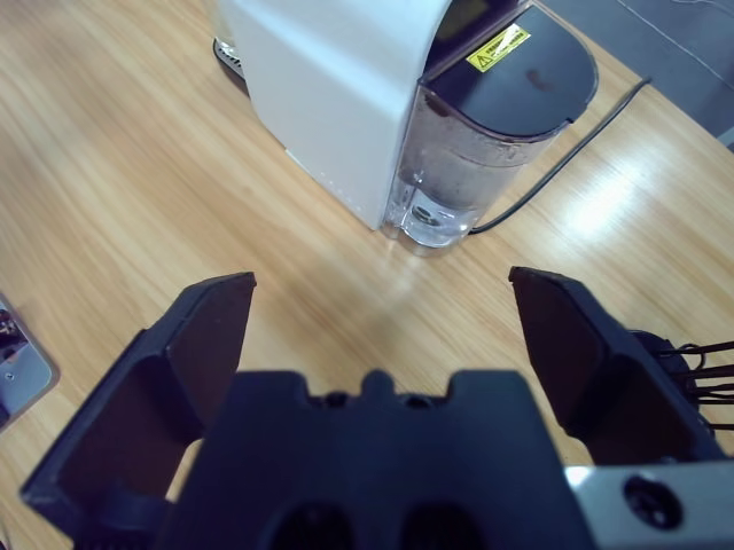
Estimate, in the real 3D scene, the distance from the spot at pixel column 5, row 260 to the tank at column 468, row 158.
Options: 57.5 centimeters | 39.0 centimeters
39.0 centimeters
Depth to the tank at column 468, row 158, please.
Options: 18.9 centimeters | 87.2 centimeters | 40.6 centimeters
18.9 centimeters
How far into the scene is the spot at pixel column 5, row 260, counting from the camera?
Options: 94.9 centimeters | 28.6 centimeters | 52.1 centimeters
28.6 centimeters
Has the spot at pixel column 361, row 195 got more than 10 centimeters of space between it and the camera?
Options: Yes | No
Yes
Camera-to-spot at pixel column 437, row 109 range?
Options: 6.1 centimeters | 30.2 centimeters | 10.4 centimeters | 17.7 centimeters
17.7 centimeters
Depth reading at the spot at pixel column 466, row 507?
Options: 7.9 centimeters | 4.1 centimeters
4.1 centimeters
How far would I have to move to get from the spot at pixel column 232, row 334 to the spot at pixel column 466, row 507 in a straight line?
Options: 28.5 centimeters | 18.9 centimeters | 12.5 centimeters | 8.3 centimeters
8.3 centimeters
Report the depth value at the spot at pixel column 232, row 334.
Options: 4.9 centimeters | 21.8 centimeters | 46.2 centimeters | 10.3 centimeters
10.3 centimeters
